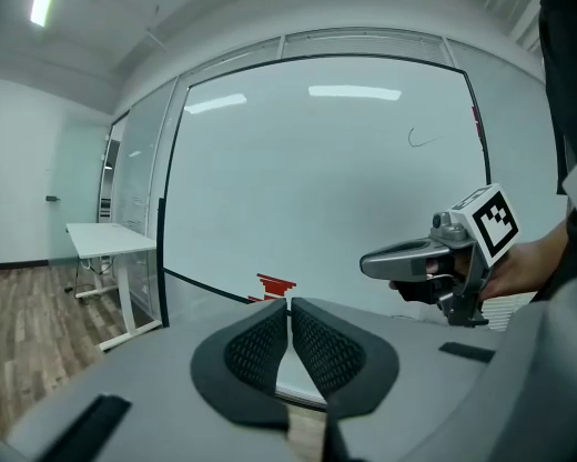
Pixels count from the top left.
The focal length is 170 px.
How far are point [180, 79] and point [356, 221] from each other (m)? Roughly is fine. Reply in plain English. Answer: Best guess: 2.02 m.
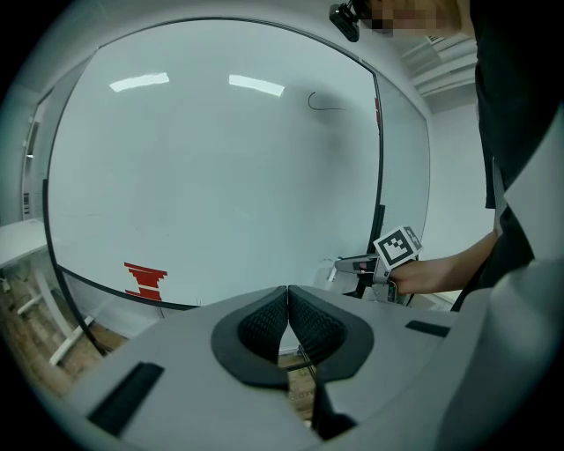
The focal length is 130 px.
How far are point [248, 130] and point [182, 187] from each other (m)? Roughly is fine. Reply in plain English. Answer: Best guess: 0.18 m.
